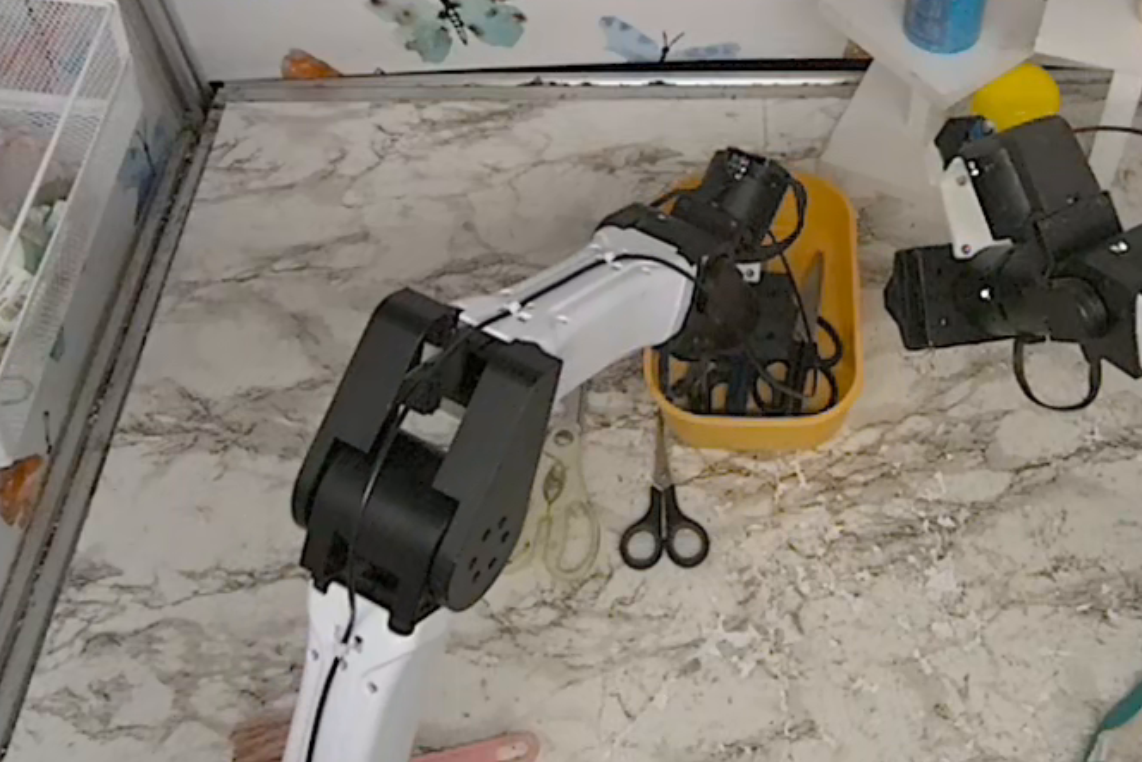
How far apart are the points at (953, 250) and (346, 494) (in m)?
0.415
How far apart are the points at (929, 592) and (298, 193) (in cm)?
65.0
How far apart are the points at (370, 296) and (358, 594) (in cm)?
51.3
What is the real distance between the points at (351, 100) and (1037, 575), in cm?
77.1
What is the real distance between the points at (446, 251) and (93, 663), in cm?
40.4
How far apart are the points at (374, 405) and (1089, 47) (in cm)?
59.7
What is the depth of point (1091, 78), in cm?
107.4
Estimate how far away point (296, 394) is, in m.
1.027
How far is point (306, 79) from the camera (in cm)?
127.4
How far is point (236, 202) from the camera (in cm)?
115.8
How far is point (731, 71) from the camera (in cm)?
127.1
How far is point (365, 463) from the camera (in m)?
0.597
